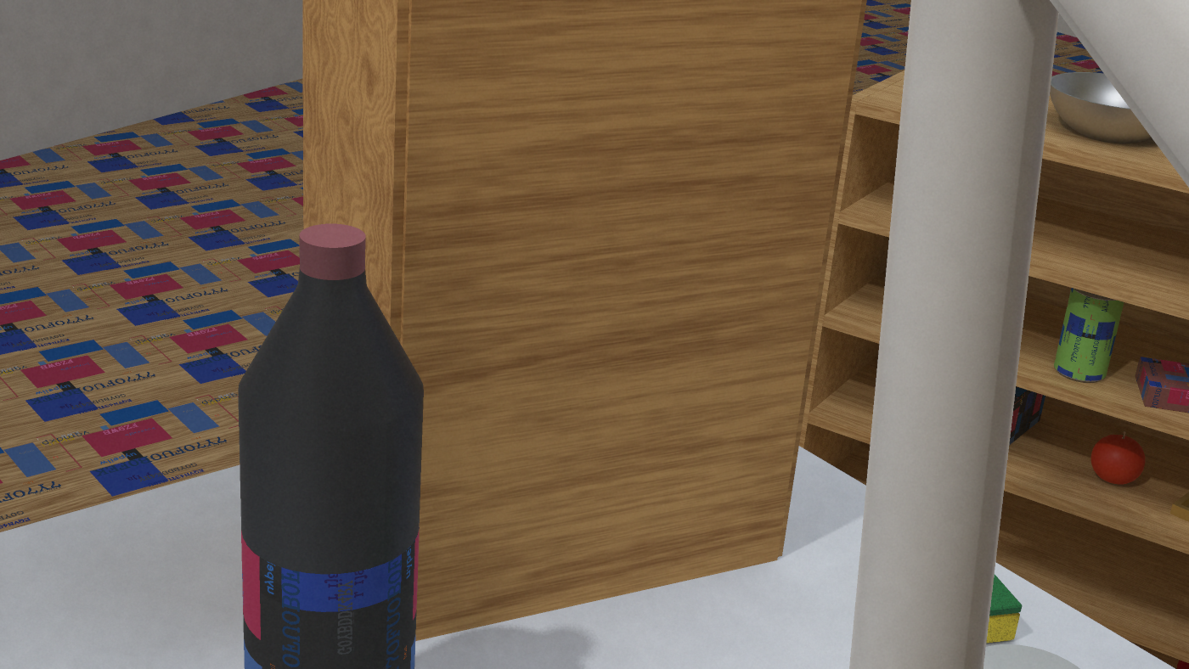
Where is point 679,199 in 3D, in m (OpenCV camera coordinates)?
(0.050, -0.079, 0.892)

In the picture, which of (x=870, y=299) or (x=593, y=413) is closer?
(x=593, y=413)

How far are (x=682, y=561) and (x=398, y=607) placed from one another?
298mm

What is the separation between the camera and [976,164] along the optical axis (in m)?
0.456

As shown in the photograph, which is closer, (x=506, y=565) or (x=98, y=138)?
(x=506, y=565)

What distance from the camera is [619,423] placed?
3.088 feet

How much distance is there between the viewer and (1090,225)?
2.049 m

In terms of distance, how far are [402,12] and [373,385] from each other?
0.650 ft

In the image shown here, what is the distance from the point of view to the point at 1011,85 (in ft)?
1.480

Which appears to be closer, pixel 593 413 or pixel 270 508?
pixel 270 508

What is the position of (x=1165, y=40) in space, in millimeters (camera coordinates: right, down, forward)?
(124, -64, 331)

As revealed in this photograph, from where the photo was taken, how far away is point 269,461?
0.710 m

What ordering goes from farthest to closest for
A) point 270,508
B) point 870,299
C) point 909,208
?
1. point 870,299
2. point 270,508
3. point 909,208

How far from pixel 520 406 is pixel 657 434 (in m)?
0.103

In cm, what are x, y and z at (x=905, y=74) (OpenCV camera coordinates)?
(9.6, -8.1, 47.3)

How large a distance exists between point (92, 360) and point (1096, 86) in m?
1.821

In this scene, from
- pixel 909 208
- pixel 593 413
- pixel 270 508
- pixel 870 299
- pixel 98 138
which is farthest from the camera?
pixel 98 138

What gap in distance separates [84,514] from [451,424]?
314 mm

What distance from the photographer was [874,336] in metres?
2.052

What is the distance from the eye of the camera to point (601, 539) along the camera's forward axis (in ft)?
3.196

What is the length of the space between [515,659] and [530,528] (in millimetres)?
80

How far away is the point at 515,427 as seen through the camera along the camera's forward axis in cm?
90.7

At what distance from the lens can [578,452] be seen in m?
0.936
